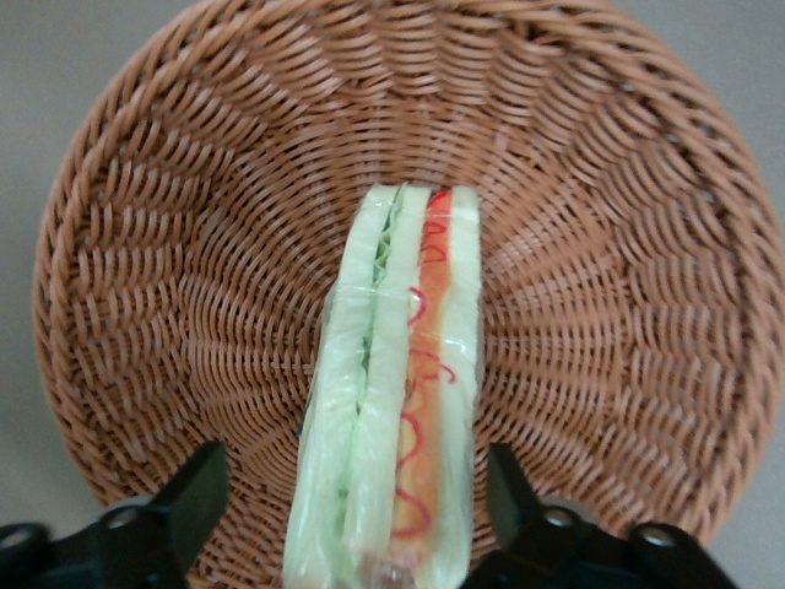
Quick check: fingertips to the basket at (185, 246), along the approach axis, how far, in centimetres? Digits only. 8.0
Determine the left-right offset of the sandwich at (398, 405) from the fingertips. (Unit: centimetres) right: 1.3
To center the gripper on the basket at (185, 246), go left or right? left
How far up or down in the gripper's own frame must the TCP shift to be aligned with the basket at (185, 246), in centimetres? up: 6.7
